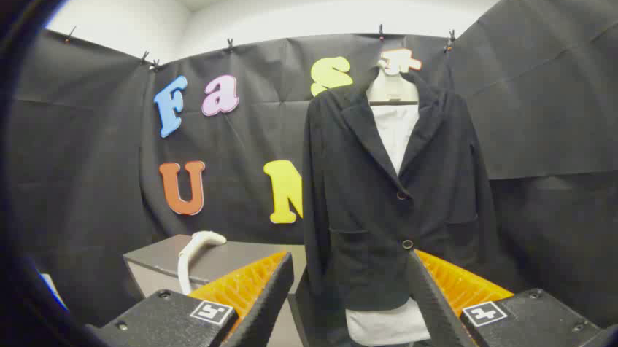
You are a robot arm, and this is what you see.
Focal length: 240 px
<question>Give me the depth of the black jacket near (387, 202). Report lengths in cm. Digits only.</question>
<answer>44.8</answer>
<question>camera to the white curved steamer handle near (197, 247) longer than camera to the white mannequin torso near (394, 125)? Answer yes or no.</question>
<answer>yes</answer>
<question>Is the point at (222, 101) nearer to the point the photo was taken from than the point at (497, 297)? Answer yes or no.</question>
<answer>no</answer>
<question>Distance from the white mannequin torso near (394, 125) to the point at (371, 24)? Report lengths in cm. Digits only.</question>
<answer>99.6</answer>
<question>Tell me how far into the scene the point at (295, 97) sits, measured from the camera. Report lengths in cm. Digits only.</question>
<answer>99.5</answer>
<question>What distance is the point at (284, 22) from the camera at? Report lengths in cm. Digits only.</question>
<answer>114.9</answer>
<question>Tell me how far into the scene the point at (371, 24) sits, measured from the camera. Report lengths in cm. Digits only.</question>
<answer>101.9</answer>
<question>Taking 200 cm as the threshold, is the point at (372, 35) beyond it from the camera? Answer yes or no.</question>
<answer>no</answer>
